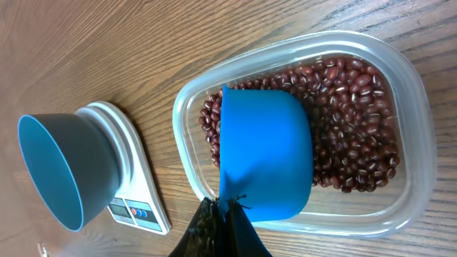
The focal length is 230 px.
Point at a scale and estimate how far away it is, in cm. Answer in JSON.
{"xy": [136, 207], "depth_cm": 36.6}
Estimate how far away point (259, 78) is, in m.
0.169
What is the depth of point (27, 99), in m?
0.559
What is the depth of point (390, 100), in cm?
12.6
